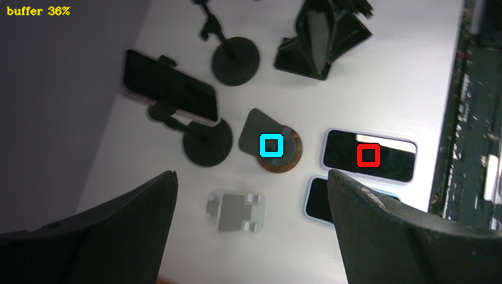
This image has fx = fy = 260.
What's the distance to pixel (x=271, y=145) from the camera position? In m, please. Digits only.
0.424

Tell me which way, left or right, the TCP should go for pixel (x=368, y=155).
right

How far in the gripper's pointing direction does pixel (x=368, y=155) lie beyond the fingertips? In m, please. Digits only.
0.179

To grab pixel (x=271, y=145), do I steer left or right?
right

